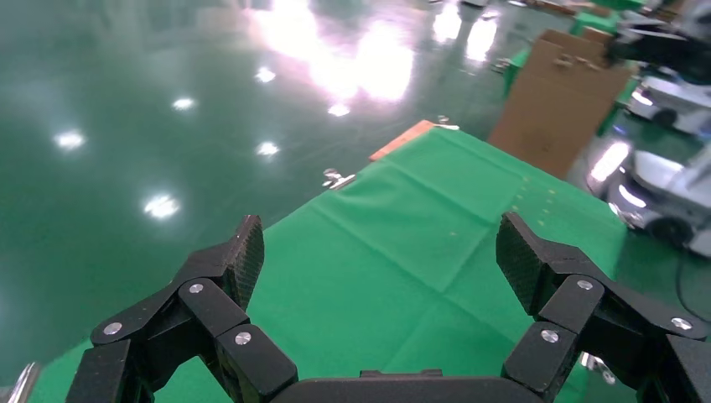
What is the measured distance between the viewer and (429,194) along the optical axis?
3.000ft

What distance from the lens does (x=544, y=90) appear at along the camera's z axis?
5.512 feet

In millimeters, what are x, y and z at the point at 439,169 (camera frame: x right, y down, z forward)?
(230, -101, 1007)

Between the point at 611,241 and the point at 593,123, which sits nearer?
the point at 611,241

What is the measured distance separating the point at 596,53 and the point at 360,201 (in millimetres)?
1368

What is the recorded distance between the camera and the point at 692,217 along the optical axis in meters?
2.08

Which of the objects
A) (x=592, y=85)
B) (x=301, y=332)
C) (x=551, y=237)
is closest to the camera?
(x=301, y=332)

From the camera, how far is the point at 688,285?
6.344 ft

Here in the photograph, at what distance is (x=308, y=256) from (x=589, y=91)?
5.096ft

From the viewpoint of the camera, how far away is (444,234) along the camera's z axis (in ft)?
2.65

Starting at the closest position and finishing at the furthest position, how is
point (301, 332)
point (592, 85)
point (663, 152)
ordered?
point (301, 332), point (592, 85), point (663, 152)

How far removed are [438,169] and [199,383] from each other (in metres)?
0.76

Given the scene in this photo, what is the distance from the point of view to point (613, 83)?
1.53m

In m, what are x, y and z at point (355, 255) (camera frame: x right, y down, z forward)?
(-0.001, 0.097, 0.711)

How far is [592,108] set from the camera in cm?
162.3

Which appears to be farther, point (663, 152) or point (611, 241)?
point (663, 152)

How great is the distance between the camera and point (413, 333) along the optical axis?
60.8 centimetres

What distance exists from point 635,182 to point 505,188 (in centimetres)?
179.4

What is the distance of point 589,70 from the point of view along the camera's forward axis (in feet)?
5.08

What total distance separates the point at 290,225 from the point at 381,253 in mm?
192

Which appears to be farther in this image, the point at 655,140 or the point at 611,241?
the point at 655,140

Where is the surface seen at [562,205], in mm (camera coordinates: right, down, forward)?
(564, -2, 995)

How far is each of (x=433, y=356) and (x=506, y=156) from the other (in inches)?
29.96
